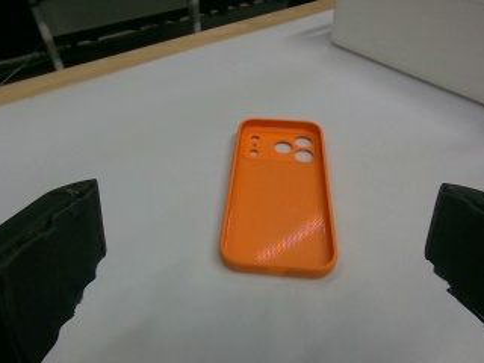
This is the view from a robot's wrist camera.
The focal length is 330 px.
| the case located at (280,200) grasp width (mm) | 76 |
